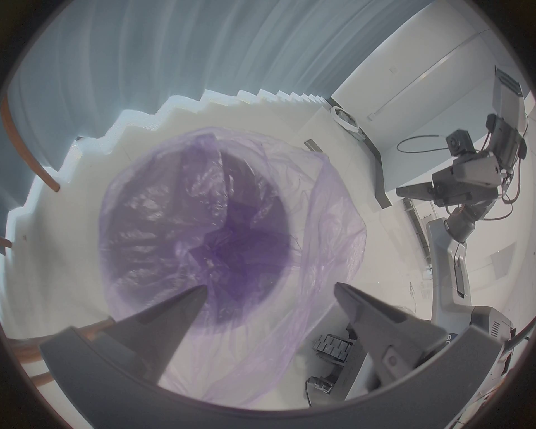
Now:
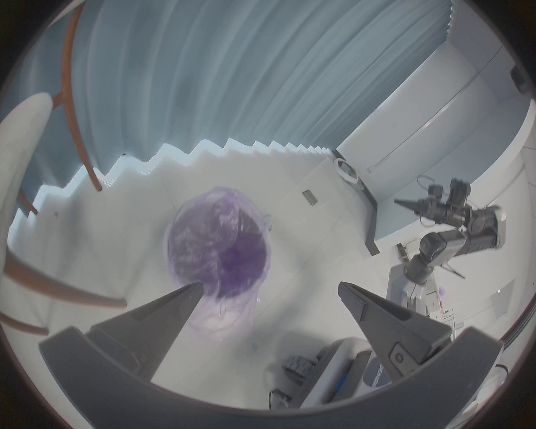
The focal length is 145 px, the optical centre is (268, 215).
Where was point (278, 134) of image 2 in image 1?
[266, 80]
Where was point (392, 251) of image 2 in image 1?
[398, 203]
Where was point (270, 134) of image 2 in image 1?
[257, 80]
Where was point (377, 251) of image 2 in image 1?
[388, 204]
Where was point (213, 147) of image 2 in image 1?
[187, 102]
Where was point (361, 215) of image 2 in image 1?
[366, 166]
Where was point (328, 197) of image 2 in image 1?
[331, 147]
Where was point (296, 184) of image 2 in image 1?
[295, 133]
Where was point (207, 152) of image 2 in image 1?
[180, 109]
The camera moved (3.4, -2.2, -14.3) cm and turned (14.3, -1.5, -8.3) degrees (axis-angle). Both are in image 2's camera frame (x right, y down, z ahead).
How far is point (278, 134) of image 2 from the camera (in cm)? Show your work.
In image 1: (266, 80)
Lens distortion: too large to triangulate
Depth by eye: about 95.1 cm
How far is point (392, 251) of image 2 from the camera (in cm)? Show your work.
In image 1: (398, 203)
Lens distortion: too large to triangulate
Depth by eye: about 143.4 cm
